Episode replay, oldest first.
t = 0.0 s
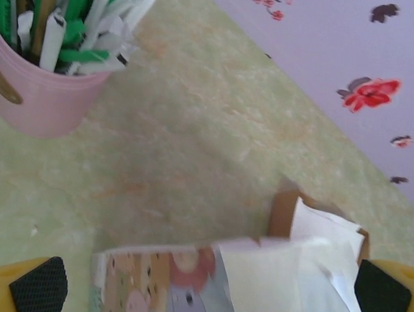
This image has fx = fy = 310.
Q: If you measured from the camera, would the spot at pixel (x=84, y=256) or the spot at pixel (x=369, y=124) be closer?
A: The spot at pixel (x=84, y=256)
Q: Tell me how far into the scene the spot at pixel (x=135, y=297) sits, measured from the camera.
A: 24.1 cm
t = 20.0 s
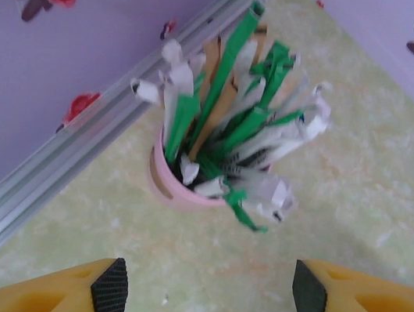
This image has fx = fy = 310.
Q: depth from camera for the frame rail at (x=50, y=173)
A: 38.8 cm
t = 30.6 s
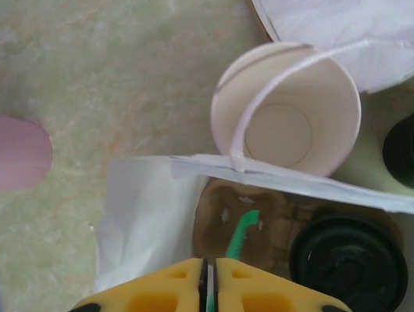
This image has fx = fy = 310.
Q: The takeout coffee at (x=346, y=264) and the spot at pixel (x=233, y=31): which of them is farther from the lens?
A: The spot at pixel (x=233, y=31)
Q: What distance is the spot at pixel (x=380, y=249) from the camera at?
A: 23.2 cm
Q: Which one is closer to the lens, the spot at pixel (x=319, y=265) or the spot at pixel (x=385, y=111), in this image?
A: The spot at pixel (x=319, y=265)
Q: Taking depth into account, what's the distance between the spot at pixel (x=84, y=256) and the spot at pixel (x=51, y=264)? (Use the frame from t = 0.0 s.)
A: 30.9 cm
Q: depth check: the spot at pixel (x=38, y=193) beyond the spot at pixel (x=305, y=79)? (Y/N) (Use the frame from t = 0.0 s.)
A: N
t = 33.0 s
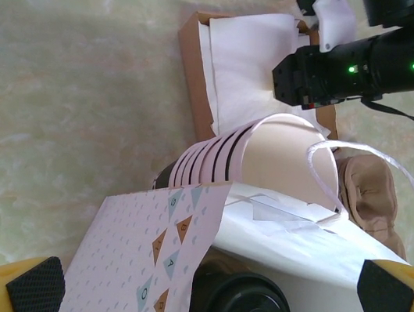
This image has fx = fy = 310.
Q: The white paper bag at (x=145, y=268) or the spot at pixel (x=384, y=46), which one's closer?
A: The white paper bag at (x=145, y=268)
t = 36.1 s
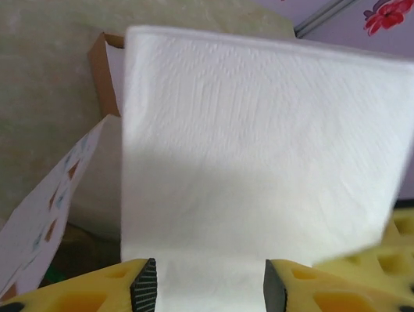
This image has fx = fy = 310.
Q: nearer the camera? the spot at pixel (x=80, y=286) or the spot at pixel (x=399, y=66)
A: The spot at pixel (x=80, y=286)
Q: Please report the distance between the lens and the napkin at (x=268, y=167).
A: 11.2 cm
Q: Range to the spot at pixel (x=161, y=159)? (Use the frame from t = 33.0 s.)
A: 38.6 cm
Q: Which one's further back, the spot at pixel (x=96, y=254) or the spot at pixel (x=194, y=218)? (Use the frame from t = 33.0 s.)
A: The spot at pixel (x=96, y=254)
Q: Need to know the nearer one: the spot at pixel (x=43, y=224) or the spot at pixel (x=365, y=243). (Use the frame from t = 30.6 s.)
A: The spot at pixel (x=365, y=243)
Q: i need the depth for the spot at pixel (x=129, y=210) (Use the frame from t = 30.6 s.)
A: 15.6 cm
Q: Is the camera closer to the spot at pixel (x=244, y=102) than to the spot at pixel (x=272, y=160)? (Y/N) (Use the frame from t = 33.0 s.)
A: N
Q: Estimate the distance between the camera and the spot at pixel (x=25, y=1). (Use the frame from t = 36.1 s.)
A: 41.6 cm
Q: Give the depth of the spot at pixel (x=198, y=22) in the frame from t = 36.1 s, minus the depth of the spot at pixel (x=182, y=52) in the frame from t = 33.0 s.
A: 21.6 cm
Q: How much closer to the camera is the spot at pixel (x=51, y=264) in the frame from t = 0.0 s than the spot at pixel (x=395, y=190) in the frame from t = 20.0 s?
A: 41.6 cm
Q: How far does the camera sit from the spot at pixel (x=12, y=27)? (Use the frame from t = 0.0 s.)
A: 23.8 cm
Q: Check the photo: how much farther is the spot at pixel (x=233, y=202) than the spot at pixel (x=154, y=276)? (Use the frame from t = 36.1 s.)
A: 2.5 cm
